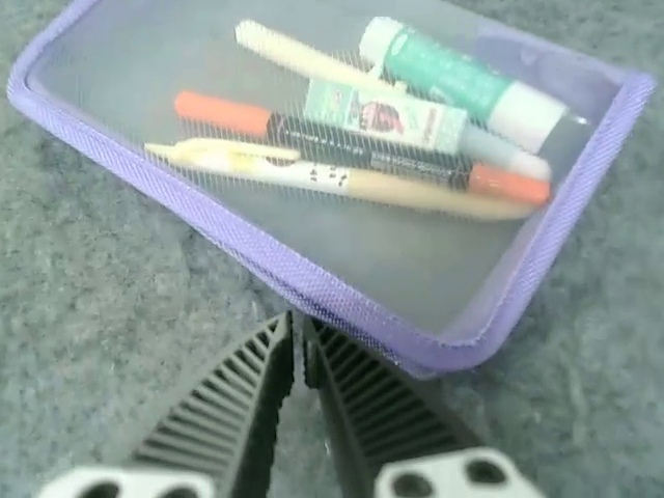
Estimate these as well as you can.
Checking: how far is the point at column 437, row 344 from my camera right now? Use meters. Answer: 0.139 m
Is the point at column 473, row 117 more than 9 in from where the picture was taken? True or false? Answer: false
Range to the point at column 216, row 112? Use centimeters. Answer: 19.2 cm
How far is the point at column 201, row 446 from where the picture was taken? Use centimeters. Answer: 8.0 cm
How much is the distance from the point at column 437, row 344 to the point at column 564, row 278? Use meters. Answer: 0.059 m
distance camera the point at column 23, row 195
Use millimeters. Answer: 187 mm
